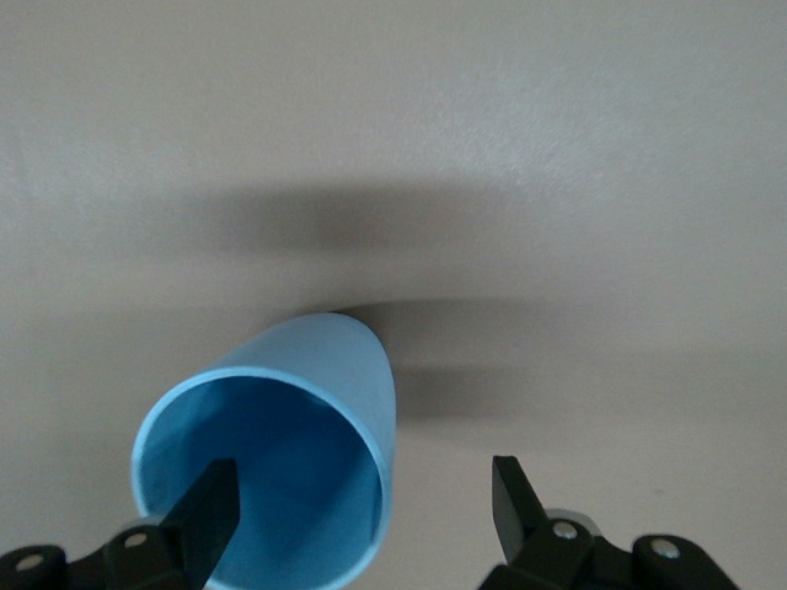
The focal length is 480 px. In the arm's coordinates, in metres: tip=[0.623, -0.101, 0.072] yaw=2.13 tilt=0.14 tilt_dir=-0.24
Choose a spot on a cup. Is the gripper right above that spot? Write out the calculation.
Cup: pixel (299, 405)
Where the gripper would land: (390, 378)
Error right in the picture ≈ -0.044 m
Error up in the picture ≈ -0.009 m
Picture right, in the arm's axes = (cos(yaw), sin(yaw)) = (cos(2.13), sin(2.13)) = (-0.531, 0.848)
Picture up, in the arm's axes = (-sin(yaw), cos(yaw)) = (-0.848, -0.531)
Move = error right · picture right + error up · picture up = -0.044 · (-0.531, 0.848) + (-0.009) · (-0.848, -0.531) = (0.031, -0.033) m
Target = tip + move = (0.623, -0.101) + (0.031, -0.033) = (0.654, -0.134) m
Distance to move = √(0.031² + (-0.033)²) = 0.045 m
Lined up (within 0.02 m)? 0.045 ≥ 0.02, so no
